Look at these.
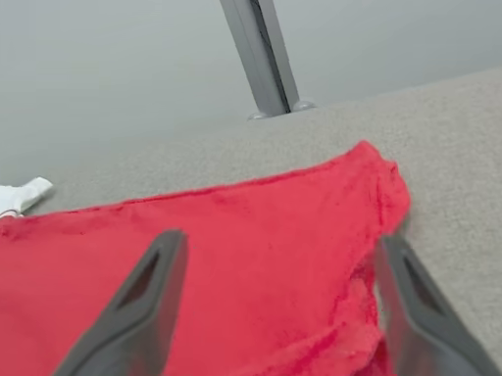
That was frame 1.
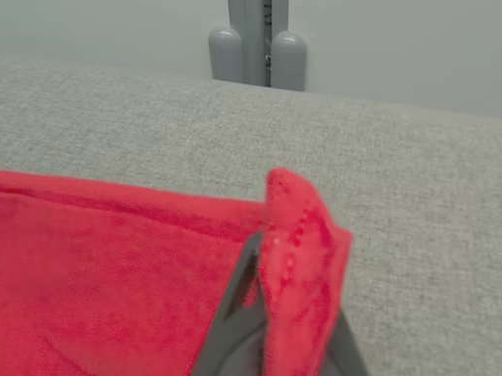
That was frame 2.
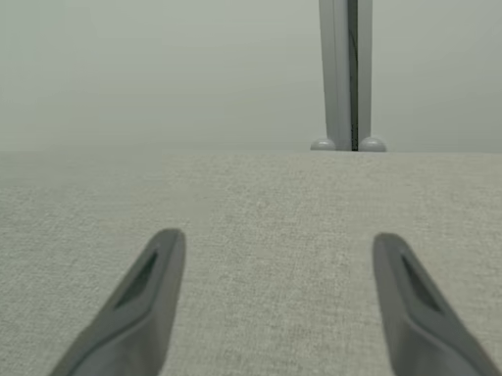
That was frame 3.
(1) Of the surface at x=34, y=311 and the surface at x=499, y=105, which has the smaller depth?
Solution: the surface at x=34, y=311
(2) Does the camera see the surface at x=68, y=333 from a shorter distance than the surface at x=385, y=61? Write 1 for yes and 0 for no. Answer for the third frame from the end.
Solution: 1
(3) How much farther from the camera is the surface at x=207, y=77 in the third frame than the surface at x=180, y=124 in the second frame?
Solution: 47.3 centimeters
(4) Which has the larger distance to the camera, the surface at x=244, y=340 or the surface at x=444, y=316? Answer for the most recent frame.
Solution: the surface at x=244, y=340
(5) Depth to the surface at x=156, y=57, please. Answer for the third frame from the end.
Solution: 68.9 centimeters
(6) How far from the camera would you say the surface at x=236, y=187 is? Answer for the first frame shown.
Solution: 29.9 centimeters
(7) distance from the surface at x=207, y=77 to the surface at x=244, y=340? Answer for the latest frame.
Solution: 54.1 centimeters
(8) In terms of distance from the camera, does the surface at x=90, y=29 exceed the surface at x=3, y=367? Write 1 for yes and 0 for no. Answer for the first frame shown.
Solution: 1
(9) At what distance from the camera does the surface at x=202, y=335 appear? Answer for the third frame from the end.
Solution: 21.0 centimeters
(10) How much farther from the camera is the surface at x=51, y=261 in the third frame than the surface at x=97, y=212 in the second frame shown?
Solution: 12.9 centimeters
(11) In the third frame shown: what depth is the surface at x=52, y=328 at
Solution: 24.5 centimeters
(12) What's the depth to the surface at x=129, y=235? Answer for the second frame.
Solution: 16.1 centimeters
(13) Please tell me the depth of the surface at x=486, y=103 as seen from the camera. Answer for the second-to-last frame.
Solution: 50.4 centimeters
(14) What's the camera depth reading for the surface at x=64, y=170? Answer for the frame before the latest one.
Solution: 20.4 centimeters
